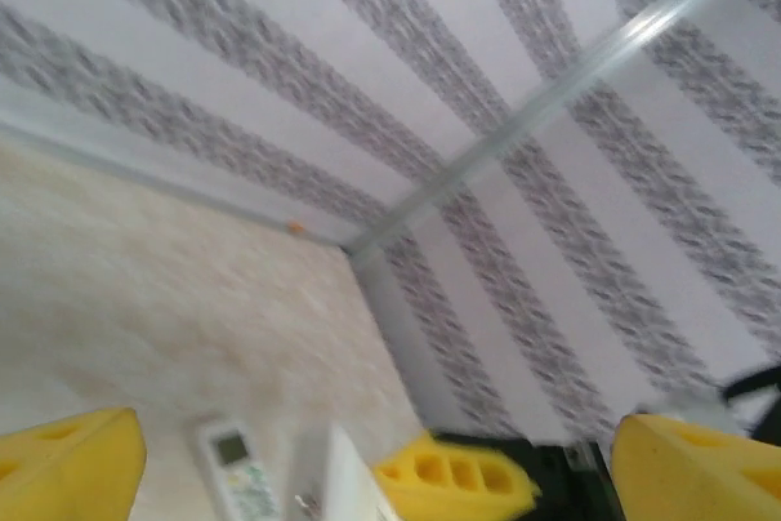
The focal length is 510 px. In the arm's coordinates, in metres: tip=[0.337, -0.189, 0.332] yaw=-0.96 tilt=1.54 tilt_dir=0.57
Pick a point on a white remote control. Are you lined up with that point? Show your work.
White remote control: at (235, 472)
Spot straight below the gripper: below the image
Offset right in the image ≈ 0.144 m
Offset up in the image ≈ 0.224 m
Image right, in the arm's axes = (cos(yaw), sin(yaw)) = (cos(-0.96), sin(-0.96)) = (0.574, -0.819)
Image up, in the arm's axes = (-sin(yaw), cos(yaw)) = (0.819, 0.574)
Move = offset right · image right + offset up · image up = 0.144 · (0.574, -0.819) + 0.224 · (0.819, 0.574) = (0.266, 0.011) m
Goal = tip + move = (0.337, -0.189) + (0.266, 0.011) = (0.603, -0.178) m
Distance to move = √(0.266² + 0.011²) = 0.266 m
Lined up (within 0.02 m)? 0.266 ≥ 0.02, so no
